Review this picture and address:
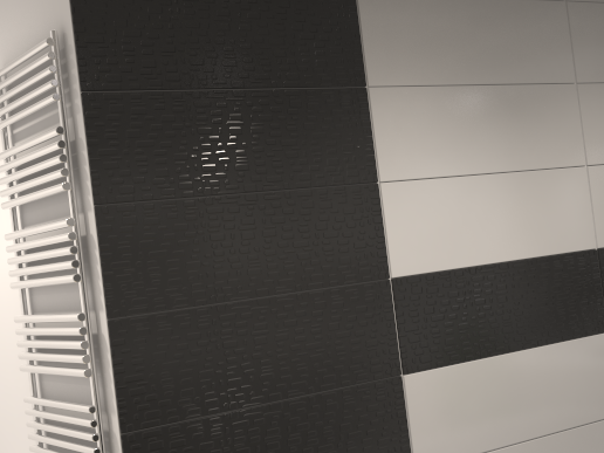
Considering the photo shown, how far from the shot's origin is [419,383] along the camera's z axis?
3037 mm

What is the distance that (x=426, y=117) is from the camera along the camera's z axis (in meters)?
3.14

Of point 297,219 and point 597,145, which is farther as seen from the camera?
point 597,145

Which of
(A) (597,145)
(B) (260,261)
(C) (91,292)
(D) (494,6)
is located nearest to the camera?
(C) (91,292)

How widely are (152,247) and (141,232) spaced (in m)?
0.05

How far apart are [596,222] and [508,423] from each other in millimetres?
774

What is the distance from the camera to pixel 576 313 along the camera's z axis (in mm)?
3440

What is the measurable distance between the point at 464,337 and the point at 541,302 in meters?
0.35

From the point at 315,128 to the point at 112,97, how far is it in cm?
61

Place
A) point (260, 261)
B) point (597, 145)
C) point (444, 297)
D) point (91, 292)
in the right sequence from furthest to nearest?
point (597, 145), point (444, 297), point (260, 261), point (91, 292)

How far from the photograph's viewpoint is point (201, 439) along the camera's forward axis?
2617 mm

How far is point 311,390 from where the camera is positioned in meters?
2.82

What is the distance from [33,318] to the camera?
277 centimetres

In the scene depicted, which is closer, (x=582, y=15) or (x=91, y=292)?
(x=91, y=292)

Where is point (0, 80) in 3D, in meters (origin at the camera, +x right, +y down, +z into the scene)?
(-0.86, -0.42, 2.92)

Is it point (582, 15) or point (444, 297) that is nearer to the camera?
point (444, 297)

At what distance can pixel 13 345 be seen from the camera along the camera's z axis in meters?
3.08

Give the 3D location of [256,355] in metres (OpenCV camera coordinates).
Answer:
(-0.12, 0.34, 2.73)

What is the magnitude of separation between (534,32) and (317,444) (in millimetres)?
1552

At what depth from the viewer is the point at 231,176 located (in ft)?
8.97

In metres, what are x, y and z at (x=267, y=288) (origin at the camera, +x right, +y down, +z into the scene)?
(-0.09, 0.17, 2.77)

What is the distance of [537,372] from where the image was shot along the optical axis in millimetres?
3314

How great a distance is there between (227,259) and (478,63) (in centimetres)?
112
